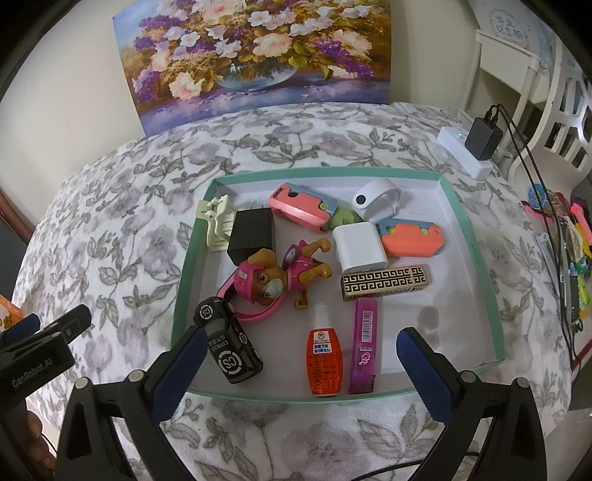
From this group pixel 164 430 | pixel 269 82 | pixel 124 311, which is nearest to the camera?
pixel 164 430

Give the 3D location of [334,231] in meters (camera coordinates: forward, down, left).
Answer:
(0.201, -0.026, -0.031)

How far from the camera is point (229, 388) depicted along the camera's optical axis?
0.166 meters

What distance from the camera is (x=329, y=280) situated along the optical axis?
0.679ft

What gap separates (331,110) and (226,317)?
418 mm

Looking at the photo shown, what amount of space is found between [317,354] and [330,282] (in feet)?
0.227

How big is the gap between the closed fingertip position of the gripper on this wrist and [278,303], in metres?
0.061

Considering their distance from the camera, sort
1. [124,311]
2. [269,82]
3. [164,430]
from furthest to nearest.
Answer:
[269,82]
[124,311]
[164,430]

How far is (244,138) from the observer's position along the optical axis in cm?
34.0

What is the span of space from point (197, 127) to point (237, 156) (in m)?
0.192

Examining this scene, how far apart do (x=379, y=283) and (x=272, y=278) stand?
0.090m

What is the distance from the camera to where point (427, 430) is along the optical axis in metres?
0.133

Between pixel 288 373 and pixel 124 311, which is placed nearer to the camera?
pixel 288 373

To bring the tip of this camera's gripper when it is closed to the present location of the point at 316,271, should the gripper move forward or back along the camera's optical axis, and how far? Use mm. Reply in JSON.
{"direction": "forward", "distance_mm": 50}

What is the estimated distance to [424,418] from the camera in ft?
0.459

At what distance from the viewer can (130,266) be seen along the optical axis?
9.28 inches

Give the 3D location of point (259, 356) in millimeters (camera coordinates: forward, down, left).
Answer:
(178, 80, 34)

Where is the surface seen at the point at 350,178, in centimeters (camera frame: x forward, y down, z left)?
(25.3, -9.7, -6.0)

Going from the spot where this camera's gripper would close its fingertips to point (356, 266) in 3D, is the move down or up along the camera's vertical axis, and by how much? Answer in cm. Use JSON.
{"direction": "up", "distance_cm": 3.2}

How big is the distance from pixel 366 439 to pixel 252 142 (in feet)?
1.339

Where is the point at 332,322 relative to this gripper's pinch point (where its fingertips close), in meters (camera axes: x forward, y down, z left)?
(0.058, 0.016, -0.026)

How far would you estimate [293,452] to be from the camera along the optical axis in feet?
0.450

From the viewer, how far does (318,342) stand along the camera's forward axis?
0.536ft

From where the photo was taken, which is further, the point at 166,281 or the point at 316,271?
the point at 166,281

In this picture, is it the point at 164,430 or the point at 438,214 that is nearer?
the point at 164,430

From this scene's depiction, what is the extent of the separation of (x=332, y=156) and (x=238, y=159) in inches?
5.54

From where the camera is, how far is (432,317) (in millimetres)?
182
